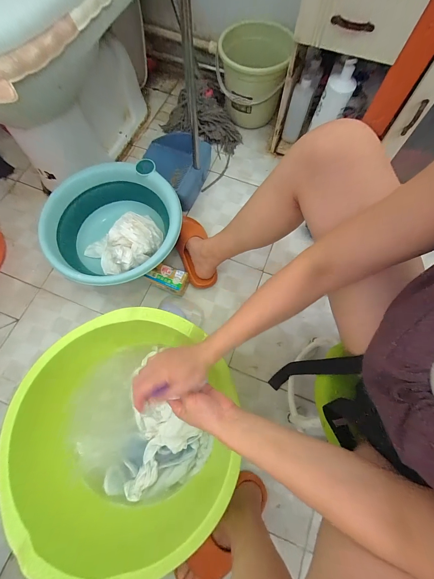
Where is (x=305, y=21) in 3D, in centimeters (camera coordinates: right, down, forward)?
(20.1, -60.8, 55.3)

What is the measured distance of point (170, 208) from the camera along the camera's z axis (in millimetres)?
661

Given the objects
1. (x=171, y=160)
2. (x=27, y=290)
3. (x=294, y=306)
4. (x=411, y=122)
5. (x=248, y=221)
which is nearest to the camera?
(x=294, y=306)

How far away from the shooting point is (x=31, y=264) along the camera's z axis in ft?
2.41

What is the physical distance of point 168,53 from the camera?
36.89 inches

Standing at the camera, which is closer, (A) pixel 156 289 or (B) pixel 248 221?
(B) pixel 248 221

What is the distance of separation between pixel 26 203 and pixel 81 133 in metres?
0.30

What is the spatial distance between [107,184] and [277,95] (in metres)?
0.61

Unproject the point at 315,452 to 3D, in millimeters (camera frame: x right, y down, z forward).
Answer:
(126, 208, 309)

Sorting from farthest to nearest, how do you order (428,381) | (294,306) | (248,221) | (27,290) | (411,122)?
1. (27,290)
2. (411,122)
3. (248,221)
4. (294,306)
5. (428,381)

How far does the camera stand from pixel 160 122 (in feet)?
3.03

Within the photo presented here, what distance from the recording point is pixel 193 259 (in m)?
0.68

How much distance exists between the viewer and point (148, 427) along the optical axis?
0.57 meters

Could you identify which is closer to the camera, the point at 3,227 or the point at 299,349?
the point at 299,349

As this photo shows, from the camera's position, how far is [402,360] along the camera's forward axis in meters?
0.24

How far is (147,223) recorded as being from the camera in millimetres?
708

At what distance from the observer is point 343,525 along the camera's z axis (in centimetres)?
26.5

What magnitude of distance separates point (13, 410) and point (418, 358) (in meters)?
0.68

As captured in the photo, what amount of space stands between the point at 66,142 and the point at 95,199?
0.521 feet

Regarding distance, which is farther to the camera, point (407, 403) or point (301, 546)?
point (301, 546)

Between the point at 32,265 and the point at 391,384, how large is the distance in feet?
2.96

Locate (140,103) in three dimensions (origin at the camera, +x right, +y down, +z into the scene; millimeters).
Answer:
(-283, -685, 898)

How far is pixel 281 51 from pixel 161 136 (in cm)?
56.5
